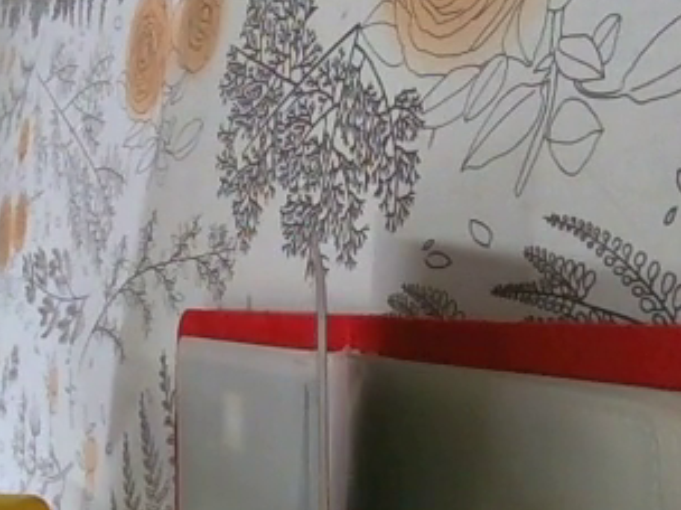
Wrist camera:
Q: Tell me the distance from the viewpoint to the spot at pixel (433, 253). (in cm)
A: 13.4 centimeters.
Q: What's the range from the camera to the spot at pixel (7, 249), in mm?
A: 427 millimeters.
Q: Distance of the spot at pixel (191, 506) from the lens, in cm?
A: 18.1 centimeters.
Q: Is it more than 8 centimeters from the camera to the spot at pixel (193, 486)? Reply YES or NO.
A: YES.
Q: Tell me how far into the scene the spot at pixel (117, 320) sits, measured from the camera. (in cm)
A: 26.6 centimeters.
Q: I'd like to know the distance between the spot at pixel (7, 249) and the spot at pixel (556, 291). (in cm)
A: 36.9 centimeters.
